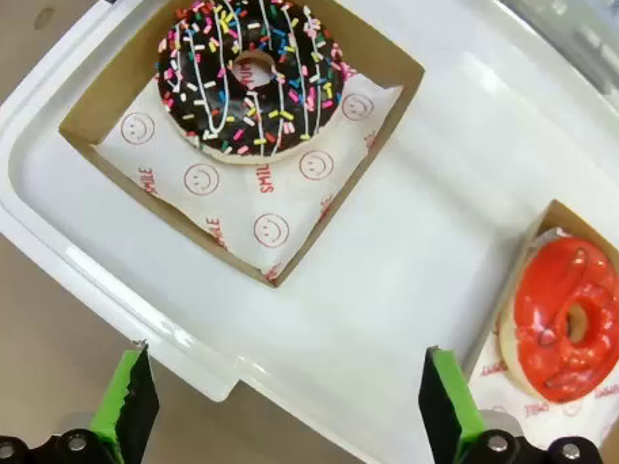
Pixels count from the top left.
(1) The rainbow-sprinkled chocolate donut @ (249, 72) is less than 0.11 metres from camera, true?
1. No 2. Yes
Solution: 1
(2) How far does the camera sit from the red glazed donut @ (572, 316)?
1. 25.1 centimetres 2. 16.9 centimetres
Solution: 1
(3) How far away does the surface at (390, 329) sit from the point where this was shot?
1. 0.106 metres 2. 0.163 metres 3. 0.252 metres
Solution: 3
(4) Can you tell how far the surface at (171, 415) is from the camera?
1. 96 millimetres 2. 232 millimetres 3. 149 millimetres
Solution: 2
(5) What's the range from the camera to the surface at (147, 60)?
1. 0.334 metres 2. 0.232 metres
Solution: 2
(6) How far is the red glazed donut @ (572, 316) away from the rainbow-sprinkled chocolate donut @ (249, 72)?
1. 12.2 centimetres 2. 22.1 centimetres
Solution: 2
